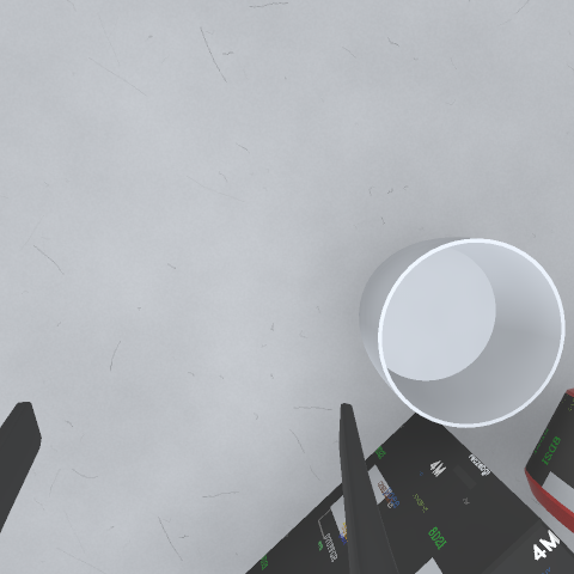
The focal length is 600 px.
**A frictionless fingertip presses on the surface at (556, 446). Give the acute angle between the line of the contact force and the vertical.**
81°.

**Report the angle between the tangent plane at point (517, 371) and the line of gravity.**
2°.

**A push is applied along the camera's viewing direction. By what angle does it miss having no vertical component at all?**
81°.

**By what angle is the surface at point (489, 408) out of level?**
89°.

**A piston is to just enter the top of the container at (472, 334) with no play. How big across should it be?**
0.048 metres.

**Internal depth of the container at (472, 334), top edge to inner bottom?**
0.033 metres.

